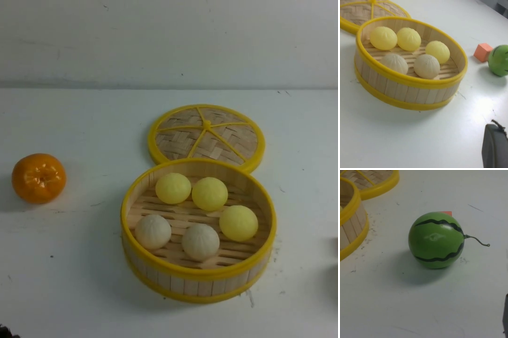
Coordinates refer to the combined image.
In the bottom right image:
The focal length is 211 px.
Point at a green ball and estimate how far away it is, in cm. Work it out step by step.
Pixel: (435, 240)
Edges: (432, 212), (456, 260)
Apparent size = √((456 - 432)² + (260 - 212)²) = 54 px
Actual size ≈ 7.0 cm
Distance = focal length × actual size / apparent size = 211 × 7.0 / 54 = 27.4 cm
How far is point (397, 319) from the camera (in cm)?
24.8
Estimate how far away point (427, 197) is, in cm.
47.0
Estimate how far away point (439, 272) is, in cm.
29.6
